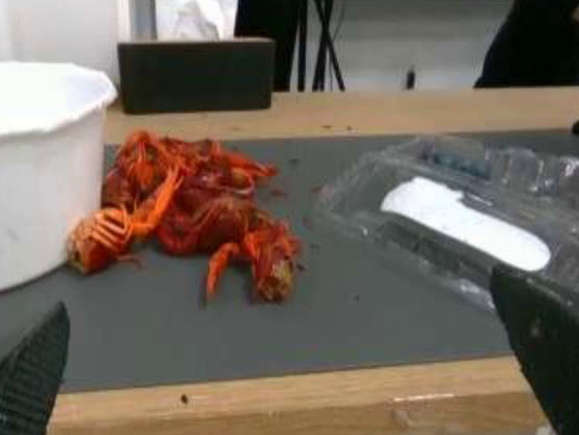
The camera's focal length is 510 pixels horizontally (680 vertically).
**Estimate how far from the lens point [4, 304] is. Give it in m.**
Somewhere near 0.324m.

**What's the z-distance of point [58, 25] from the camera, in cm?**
Approximately 76.1cm.

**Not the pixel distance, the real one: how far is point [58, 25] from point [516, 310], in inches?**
It's about 31.5in.

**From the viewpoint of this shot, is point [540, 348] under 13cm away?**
Yes.

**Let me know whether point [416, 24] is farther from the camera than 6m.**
No.

